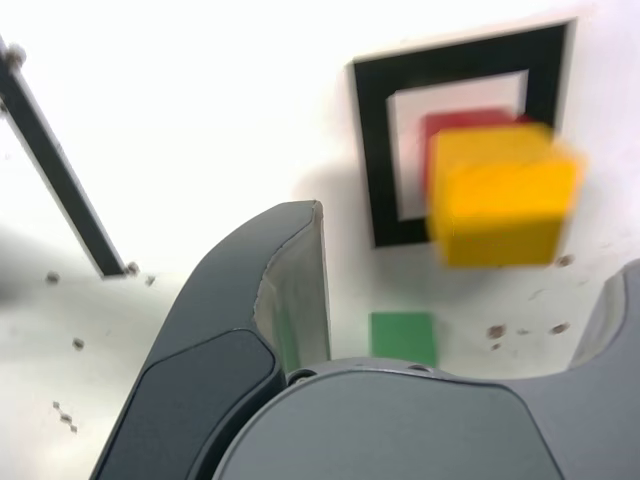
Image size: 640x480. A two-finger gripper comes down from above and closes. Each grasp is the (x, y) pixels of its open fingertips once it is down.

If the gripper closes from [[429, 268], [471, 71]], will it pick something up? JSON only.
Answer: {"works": true}

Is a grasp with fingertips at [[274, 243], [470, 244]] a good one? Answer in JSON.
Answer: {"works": false, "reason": "finger_hits_object"}

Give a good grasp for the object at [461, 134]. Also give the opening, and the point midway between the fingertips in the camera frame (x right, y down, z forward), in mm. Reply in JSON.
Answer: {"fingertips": [[373, 191], [599, 181]], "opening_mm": 87, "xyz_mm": [66, -22, 156]}

